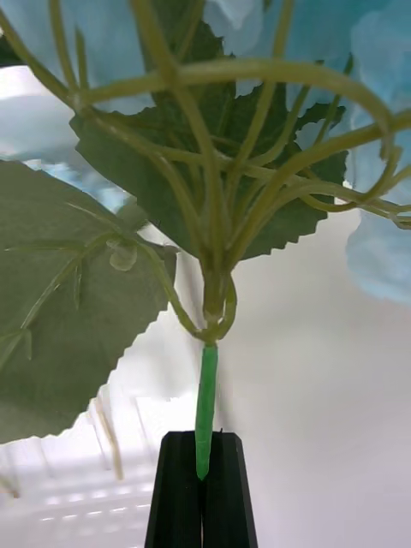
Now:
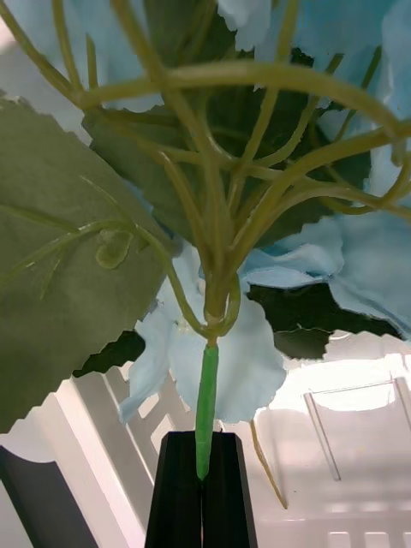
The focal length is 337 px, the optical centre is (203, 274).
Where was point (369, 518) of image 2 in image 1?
[70, 506]
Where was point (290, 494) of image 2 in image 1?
[20, 493]
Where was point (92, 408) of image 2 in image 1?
out of view
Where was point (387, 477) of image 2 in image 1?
[83, 474]
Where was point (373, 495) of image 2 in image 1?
[75, 488]
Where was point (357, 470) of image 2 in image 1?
[65, 470]
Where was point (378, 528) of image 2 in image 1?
[72, 512]
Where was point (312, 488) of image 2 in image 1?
[35, 486]
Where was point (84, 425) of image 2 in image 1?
out of view
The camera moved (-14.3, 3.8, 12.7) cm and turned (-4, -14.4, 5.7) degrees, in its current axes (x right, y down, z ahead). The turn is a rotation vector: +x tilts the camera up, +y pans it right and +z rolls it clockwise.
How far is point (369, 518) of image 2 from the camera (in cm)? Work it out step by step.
Match in image 1: (70, 506)
Lens distortion: too large to triangulate
Depth by eye ≈ 24.2 cm
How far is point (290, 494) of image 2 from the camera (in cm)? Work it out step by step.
Match in image 1: (20, 493)
Lens distortion: small
Corrected for the turn = (20, 493) rotated by (4, 14.4, -5.7) degrees = (141, 455)
Parallax in x = 141 - 290 = -149 px
Pixels from centre = 141 - 203 = -62 px
Depth = (focal length * move right - pixels from centre * move ahead) / parallax = (337 * (-14.3) - (-62) * 12.7) / (-149) = (-4819.1 - (-787.4)) / (-149) = -4031.7 / (-149) = 27.1 cm
